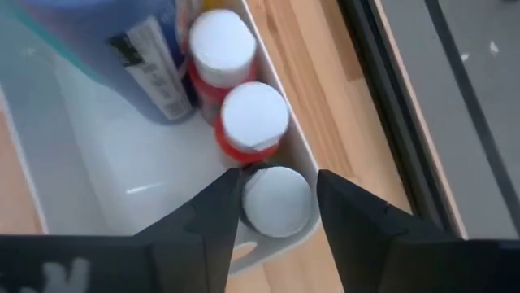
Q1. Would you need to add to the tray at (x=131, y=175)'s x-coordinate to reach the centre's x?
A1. yes

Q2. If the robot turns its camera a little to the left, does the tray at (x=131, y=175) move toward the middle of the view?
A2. yes

